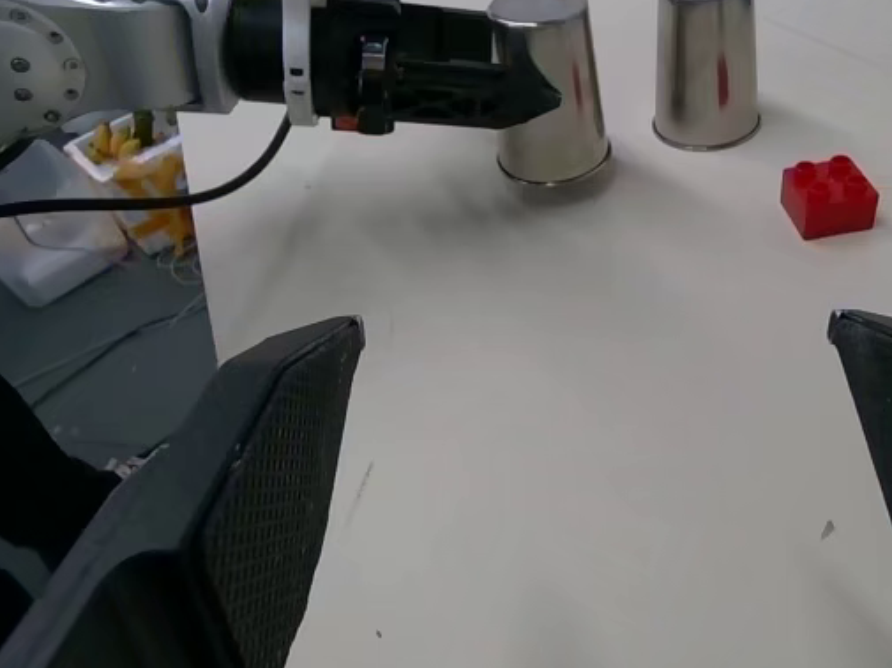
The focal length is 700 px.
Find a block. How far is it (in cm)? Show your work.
Pixel: (829, 198)
Edge pixels: (783, 204), (874, 189)
Apparent size = sqrt((874 - 783)^2 + (204 - 189)^2) = 92 px
Real size ≈ 3.7 cm
Depth = focal length * real size / apparent size = 700 * 3.7 / 92 = 28.2 cm
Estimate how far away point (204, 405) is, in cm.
7.0
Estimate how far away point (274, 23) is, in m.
0.28
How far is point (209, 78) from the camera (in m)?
0.28
